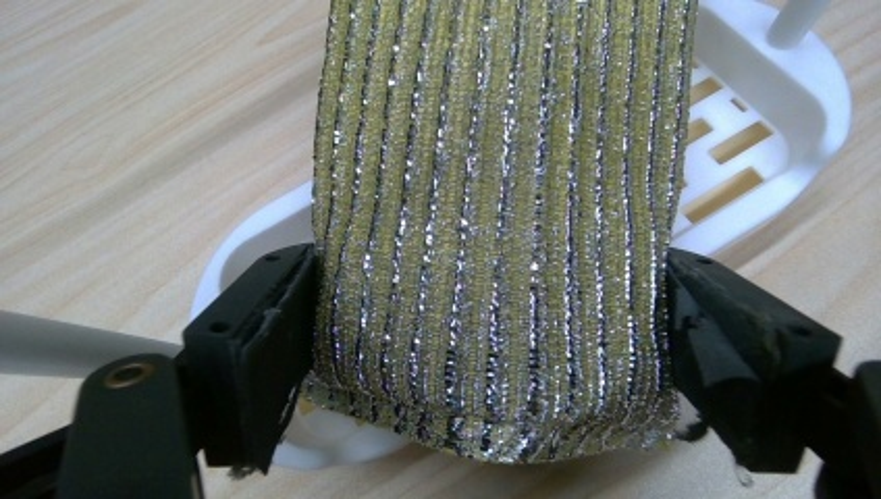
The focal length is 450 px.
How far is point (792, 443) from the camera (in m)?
0.061
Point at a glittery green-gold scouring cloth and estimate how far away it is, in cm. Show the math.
Location: (499, 140)
Edge pixels: (315, 219), (668, 234)
Apparent span = sqrt((668 - 315)^2 + (234 - 219)^2) = 353 px
True span ≈ 6.6 cm
Depth = focal length * true span / apparent span = 450 * 6.6 / 353 = 8.4 cm
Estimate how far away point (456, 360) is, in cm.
7.7
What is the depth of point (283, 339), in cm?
7.3
